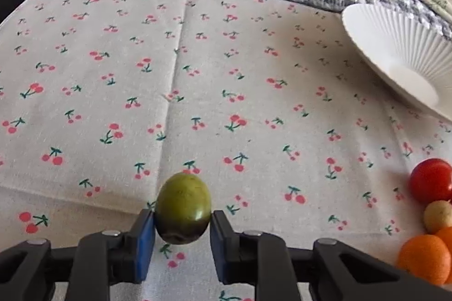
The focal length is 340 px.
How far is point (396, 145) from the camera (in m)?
0.25
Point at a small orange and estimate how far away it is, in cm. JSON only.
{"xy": [425, 256], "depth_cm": 14.8}
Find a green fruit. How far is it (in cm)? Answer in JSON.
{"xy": [183, 200], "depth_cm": 14.2}
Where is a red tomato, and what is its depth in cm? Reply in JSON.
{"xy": [433, 180], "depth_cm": 19.6}
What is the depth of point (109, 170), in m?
0.20
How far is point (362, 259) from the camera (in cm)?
7.9
